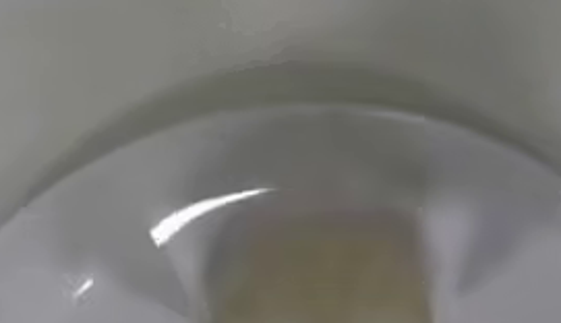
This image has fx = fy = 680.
Give me the depth of the surface at (412,263). Round it. Reply in plain English.

The surface at (412,263) is at a depth of 24 centimeters.

I'd like the distance from the camera to the surface at (232,210). Round it. Reply in plain English.

The picture puts the surface at (232,210) at a depth of 23 centimeters.

How far away does the surface at (162,284) sit from the point where this was shot? Round it. Reply in plain English.

The surface at (162,284) is at a depth of 23 centimeters.

is the surface at (489,133) further away than 60 centimeters from cam

no

What's the distance to the surface at (168,112) from the camera position? Round it. Reply in plain English.

The surface at (168,112) is at a depth of 25 centimeters.

